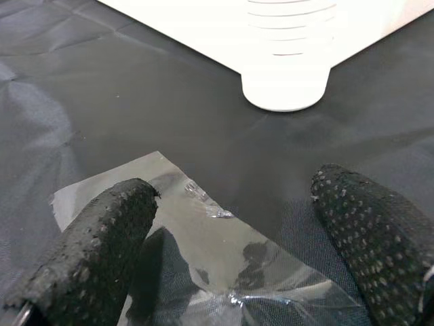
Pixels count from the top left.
Operator: Depth comparison between the surface at [200, 178] and the surface at [347, 268]: which is farther?
Robot: the surface at [200, 178]
Operator: I'd like to know how much farther the surface at [218, 54] is than the surface at [138, 139] from where the camera is.
Robot: approx. 3.6 centimeters
Operator: Range to the surface at [294, 236]?
Robot: approx. 10.9 centimeters
Operator: If I drew a straight line from the surface at [218, 54] to the surface at [86, 33], how long would it be?
Robot: approx. 20.0 centimeters
Operator: What's the range from the camera to the surface at [147, 312]?
Robot: approx. 9.0 centimeters
Operator: What's the camera's distance to the surface at [86, 33]?
Robot: approx. 32.1 centimeters
